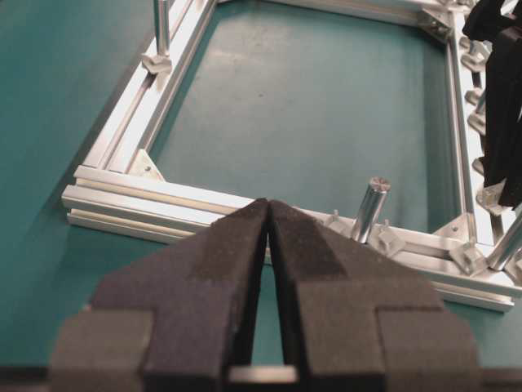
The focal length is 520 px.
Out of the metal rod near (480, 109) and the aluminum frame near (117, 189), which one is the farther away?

metal rod

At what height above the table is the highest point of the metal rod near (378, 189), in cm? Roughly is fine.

8

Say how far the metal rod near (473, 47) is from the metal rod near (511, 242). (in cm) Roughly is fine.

24

